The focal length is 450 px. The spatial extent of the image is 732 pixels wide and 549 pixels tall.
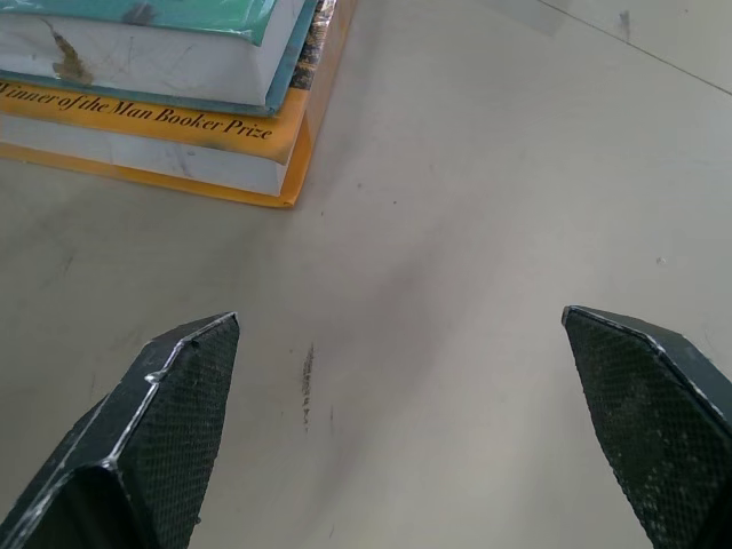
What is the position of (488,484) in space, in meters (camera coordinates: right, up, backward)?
(0.042, -0.069, -0.147)

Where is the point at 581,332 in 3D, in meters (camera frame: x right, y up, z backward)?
(0.047, -0.012, -0.095)

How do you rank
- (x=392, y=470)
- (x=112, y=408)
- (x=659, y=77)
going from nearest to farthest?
(x=112, y=408) < (x=392, y=470) < (x=659, y=77)

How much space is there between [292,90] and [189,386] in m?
0.140

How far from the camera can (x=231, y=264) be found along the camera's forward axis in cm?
18.0

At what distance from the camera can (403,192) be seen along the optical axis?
200 mm

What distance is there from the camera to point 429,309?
17.6 centimetres

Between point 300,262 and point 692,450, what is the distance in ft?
0.465

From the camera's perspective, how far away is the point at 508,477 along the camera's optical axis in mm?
147

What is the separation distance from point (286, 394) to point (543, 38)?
0.242 m

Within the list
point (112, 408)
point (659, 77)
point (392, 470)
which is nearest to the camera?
point (112, 408)

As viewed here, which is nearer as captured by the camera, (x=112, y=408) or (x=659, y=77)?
(x=112, y=408)

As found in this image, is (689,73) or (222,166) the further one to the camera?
(689,73)

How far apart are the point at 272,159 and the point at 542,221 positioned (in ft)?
0.387

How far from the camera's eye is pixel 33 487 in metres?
0.055

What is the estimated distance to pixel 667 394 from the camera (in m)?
0.068

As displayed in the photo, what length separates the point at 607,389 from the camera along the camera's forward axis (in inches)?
3.32

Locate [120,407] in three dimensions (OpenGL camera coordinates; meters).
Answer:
(-0.034, -0.019, -0.063)

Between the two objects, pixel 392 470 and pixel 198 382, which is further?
pixel 392 470

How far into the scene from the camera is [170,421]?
2.70 inches

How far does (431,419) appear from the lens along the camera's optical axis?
0.517 ft

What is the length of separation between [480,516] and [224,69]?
17.3 centimetres

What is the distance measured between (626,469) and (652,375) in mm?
19
